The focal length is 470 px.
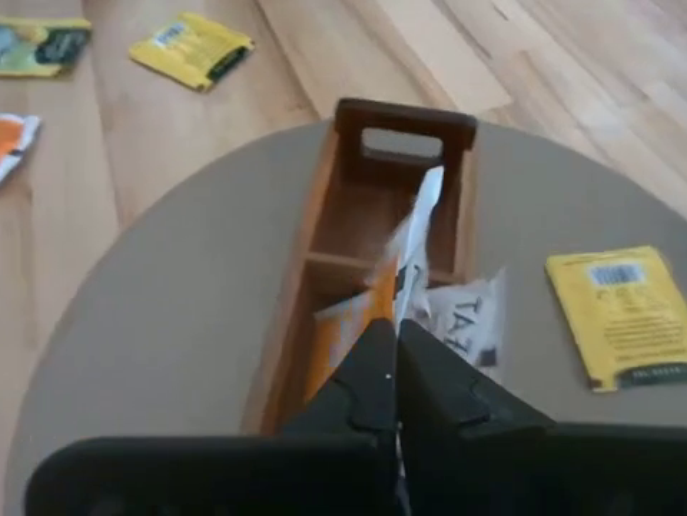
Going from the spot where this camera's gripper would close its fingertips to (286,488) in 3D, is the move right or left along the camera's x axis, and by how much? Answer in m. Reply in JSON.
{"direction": "left", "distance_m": 0.016}

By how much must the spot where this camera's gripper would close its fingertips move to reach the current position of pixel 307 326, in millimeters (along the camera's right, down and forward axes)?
(-28, 11, 98)

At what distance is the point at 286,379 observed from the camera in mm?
185

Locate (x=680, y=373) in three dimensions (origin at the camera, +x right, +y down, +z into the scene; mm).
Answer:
(161, 55, 217)

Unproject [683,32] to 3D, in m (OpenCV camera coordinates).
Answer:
(0.277, -0.184, 0.373)

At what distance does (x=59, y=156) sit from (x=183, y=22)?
0.493 feet

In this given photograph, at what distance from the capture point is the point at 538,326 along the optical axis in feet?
0.767

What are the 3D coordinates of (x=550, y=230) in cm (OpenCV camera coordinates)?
(11.9, -1.6, 26.5)

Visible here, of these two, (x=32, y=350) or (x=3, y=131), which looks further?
(x=3, y=131)

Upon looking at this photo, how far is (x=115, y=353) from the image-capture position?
225 millimetres

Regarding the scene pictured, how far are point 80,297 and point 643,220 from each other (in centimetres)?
31.7

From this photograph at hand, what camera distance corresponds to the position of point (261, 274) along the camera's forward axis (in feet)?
0.813

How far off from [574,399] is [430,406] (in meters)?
0.177

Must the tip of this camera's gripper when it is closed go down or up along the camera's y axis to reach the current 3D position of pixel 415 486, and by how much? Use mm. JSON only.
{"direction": "down", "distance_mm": 21}

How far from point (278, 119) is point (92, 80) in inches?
5.55

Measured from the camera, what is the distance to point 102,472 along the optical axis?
0.035m

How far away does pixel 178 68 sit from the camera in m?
0.333

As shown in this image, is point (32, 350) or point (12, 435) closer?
point (12, 435)

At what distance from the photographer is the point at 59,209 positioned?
27.1cm

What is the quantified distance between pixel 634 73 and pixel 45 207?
41.5 cm

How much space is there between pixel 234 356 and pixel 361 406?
0.170m

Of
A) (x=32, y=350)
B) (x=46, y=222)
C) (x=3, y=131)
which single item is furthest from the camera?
(x=3, y=131)

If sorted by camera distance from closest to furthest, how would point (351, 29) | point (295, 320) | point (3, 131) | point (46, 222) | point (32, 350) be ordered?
point (295, 320), point (32, 350), point (46, 222), point (3, 131), point (351, 29)

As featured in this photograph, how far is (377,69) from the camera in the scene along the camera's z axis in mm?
343

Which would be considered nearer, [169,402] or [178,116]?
[169,402]

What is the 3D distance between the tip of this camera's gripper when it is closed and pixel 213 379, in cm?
13.6

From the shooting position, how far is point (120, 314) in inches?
9.28
